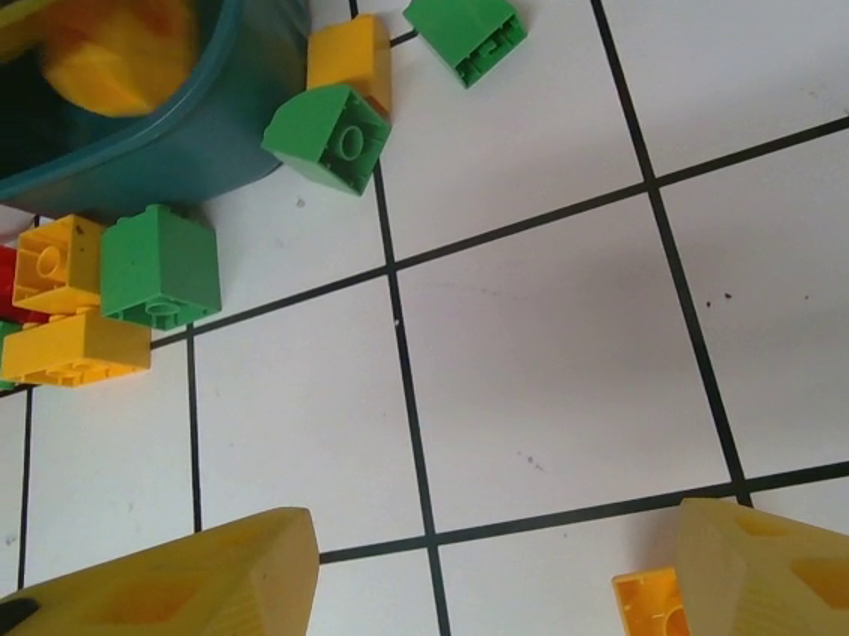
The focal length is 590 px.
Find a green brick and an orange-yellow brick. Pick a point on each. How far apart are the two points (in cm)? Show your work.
Green brick: at (158, 257), depth ≈ 22.9 cm
Orange-yellow brick: at (348, 54), depth ≈ 23.6 cm
Gap across the image ≈ 10.9 cm
Depth gap = 23.6 - 22.9 = 0.7 cm
Straight-line distance = √(gap across the image² + depth gap²) = √(10.9² + 0.7²) = 10.9 cm
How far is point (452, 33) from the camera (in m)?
0.22
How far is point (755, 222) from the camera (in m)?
0.19
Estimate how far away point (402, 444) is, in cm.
21.1
